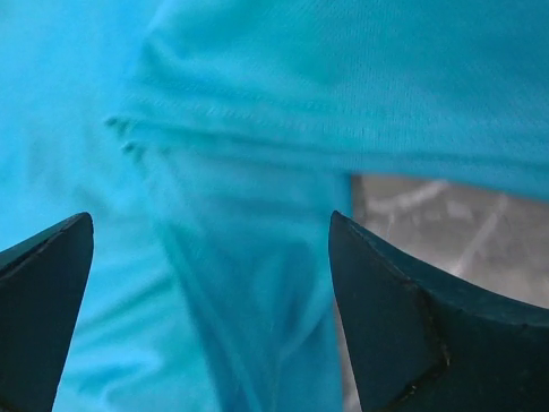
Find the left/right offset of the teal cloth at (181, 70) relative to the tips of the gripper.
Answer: 1.3 cm to the left, roughly.
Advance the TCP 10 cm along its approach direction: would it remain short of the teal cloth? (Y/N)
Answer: N.
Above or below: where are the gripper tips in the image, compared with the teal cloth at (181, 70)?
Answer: The gripper tips appear below the teal cloth at (181, 70) in the image.
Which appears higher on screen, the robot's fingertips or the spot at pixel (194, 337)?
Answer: In the picture, the robot's fingertips appear higher than the spot at pixel (194, 337).
